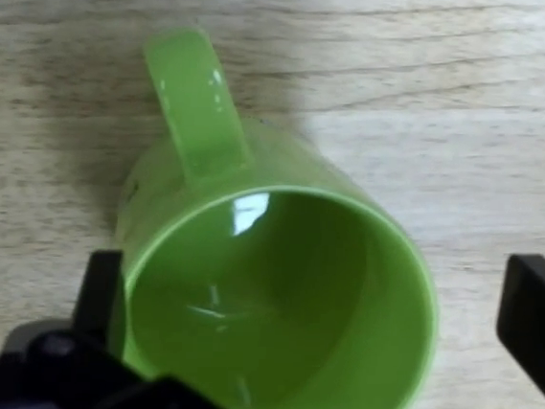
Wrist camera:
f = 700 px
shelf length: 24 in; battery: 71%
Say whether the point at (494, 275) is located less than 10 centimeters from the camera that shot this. no
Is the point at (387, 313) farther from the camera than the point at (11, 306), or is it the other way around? point at (11, 306)
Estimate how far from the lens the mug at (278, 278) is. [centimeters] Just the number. 27.0
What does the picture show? A shiny green mug lies on its side on a pale wood-grain surface, with black gripper fingers at the left and right edges.
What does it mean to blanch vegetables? Boil briefly, then cool in ice water.
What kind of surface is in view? It is a light surface with a wood-grain pattern.
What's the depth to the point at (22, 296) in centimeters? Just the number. 26.2
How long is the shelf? The shelf is 24 inches long.
